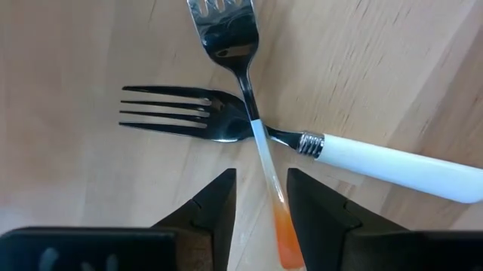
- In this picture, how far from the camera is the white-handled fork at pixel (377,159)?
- 0.114 m
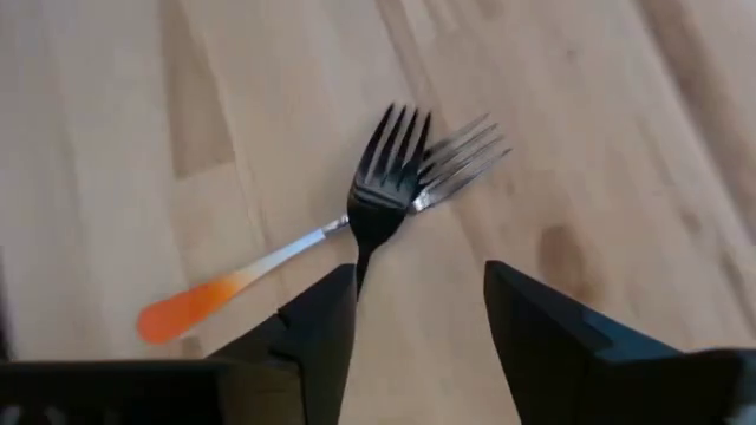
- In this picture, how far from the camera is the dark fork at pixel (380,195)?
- 0.147 m
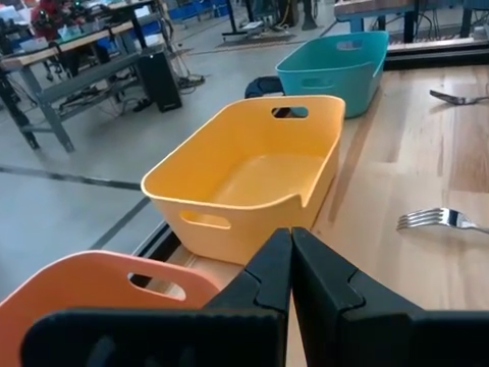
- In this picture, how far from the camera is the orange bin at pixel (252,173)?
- 0.402 m
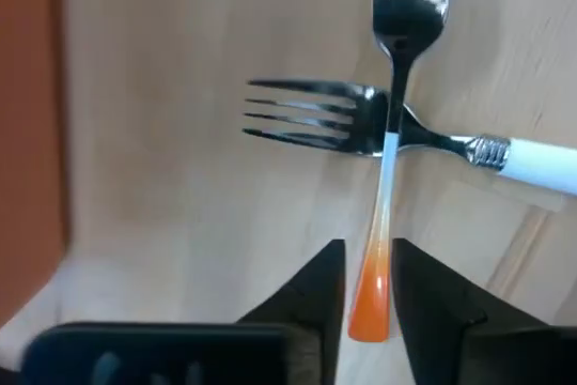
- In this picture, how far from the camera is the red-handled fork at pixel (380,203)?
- 0.112 m
